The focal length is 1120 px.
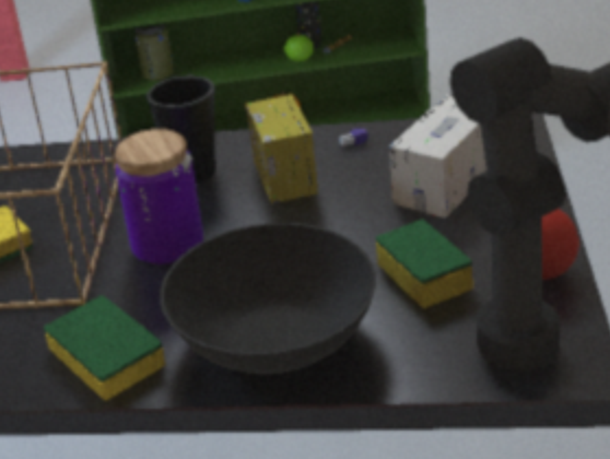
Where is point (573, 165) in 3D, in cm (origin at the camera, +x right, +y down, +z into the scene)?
(62.6, -15.4, 270.1)

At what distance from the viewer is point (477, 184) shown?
0.923 meters

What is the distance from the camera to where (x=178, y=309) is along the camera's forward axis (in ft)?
3.434

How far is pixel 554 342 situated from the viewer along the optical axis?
991 millimetres

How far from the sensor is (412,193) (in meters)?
1.209

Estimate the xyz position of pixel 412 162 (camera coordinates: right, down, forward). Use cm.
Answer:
(11.1, -7.0, 118.6)

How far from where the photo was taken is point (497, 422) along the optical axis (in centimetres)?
98.0

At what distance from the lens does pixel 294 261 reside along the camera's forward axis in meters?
1.109

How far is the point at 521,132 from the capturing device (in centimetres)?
89.1

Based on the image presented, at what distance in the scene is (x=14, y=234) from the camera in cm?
120.0

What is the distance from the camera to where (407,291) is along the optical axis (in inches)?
43.16

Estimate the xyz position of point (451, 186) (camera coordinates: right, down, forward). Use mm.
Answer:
(152, -45, 1194)

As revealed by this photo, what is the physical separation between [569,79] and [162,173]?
418 millimetres
